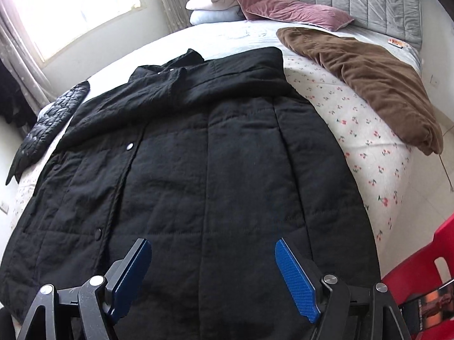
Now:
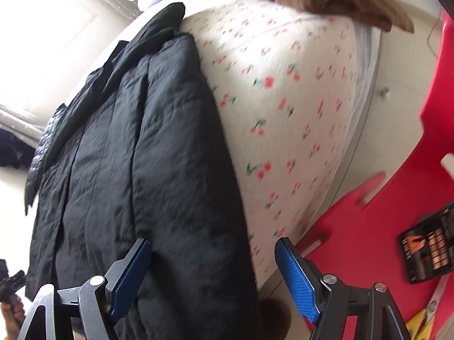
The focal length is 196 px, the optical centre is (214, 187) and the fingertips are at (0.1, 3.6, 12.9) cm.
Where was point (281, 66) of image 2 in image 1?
[391, 190]
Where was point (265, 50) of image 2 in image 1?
[381, 168]
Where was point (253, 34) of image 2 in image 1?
[366, 141]
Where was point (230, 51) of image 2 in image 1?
[352, 150]
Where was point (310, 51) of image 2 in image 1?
[402, 180]
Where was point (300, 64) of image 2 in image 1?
[398, 192]
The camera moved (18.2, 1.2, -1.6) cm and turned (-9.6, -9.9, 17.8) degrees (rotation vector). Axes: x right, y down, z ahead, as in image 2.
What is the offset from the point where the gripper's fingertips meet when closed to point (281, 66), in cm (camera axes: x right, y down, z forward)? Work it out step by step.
Same point in image 1: (391, 190)
Lens distortion: too large to triangulate
Depth ≈ 14.2 cm
Right of the camera ≈ 6.0 cm
Down from the camera ≈ -10.7 cm
Offset = (right, down, depth) - fingertips = (6.0, -10.7, 14.2) - (0.1, 3.6, 12.9) = (5.9, -14.3, 1.3) cm
Between the fingers? no
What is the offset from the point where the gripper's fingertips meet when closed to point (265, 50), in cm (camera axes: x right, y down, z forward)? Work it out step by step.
Same point in image 1: (381, 168)
Lens distortion: too large to triangulate
Depth ≈ 15.9 cm
Right of the camera ≈ 5.2 cm
Down from the camera ≈ -14.0 cm
Offset = (right, down, depth) - fingertips = (5.2, -14.0, 15.9) - (0.1, 3.6, 12.9) = (5.1, -17.6, 3.0) cm
Between the fingers? no
